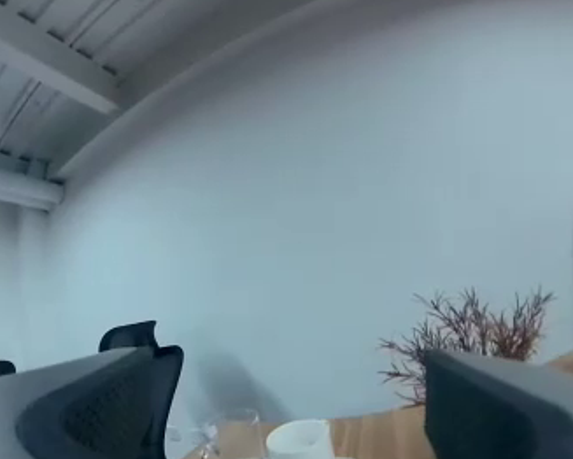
farther of the surface at (x=144, y=240) and the surface at (x=377, y=253): the surface at (x=144, y=240)
dist the surface at (x=144, y=240) to the surface at (x=377, y=253): 137.6 cm
closest to lens, the surface at (x=226, y=14) or the surface at (x=337, y=244): the surface at (x=337, y=244)
